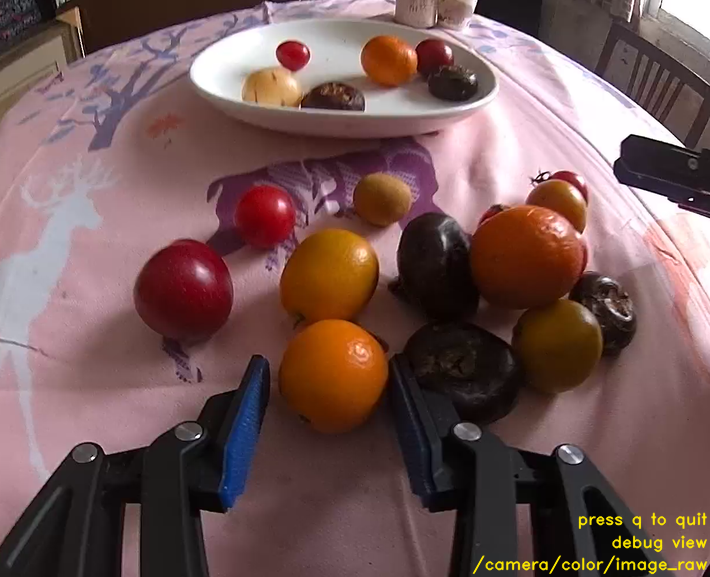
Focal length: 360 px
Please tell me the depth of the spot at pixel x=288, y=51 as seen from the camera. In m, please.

0.260 meters

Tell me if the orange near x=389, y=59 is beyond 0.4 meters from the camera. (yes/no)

no

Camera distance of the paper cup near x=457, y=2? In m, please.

0.393 meters

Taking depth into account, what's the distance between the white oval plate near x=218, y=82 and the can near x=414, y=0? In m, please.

0.357 meters

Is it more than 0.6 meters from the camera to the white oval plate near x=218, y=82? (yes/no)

no

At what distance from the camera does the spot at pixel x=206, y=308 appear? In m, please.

0.119 meters

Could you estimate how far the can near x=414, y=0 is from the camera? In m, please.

0.389 meters

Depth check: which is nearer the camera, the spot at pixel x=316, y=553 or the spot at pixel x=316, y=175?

the spot at pixel x=316, y=553

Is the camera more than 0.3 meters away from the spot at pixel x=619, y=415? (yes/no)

no

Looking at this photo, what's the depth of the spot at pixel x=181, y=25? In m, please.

0.420 meters

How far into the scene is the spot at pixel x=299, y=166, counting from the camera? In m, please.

0.203 meters

